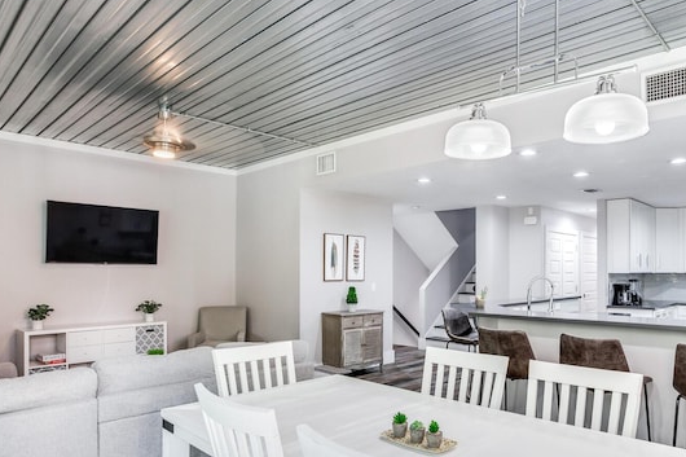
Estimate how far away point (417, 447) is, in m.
1.69
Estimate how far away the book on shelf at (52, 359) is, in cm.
496.5
